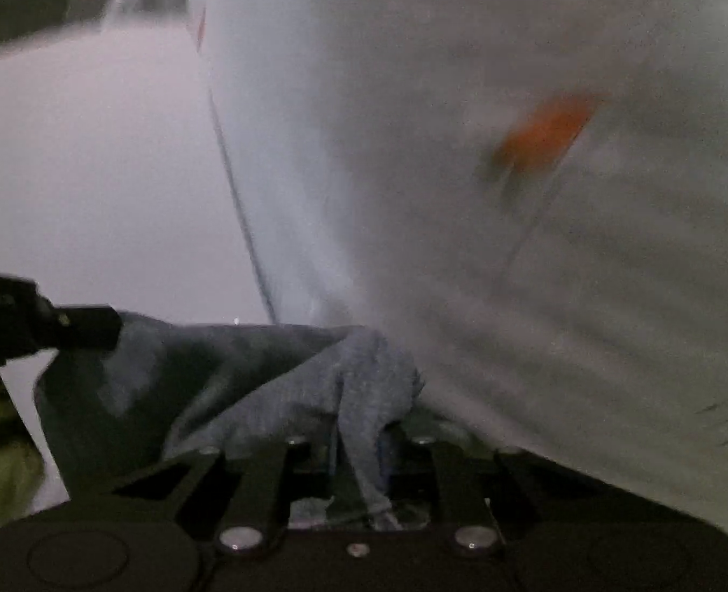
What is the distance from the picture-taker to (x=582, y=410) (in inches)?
8.69

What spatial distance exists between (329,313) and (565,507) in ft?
1.262

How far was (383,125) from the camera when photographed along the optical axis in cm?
25.7

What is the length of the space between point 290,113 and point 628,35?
29.7cm

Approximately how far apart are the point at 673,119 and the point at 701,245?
0.184 ft

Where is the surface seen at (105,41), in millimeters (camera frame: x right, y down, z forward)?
(-352, -358, 382)

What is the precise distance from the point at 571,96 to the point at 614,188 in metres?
0.047

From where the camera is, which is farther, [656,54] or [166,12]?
[166,12]

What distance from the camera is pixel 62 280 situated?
37.0 centimetres

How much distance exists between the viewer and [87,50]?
367 mm

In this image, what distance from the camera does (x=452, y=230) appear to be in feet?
0.818

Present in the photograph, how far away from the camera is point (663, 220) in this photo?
0.464 feet

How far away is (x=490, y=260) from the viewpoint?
23.4cm

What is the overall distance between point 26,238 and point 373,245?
1.301 ft

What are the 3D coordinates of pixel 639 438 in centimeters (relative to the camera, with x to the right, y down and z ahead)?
(17.0, 8.4, 19.2)

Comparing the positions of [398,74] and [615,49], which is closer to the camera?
[615,49]

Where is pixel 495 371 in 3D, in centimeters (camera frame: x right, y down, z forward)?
(9.2, 5.2, 26.9)

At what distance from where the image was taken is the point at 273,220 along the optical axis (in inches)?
18.06

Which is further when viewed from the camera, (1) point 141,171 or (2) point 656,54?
(1) point 141,171

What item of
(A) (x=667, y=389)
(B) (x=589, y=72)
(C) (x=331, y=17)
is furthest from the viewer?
(C) (x=331, y=17)

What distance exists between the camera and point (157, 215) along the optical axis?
0.454m

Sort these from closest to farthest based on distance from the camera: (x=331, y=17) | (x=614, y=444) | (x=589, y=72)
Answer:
(x=589, y=72)
(x=614, y=444)
(x=331, y=17)

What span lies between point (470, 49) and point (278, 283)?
1.307ft
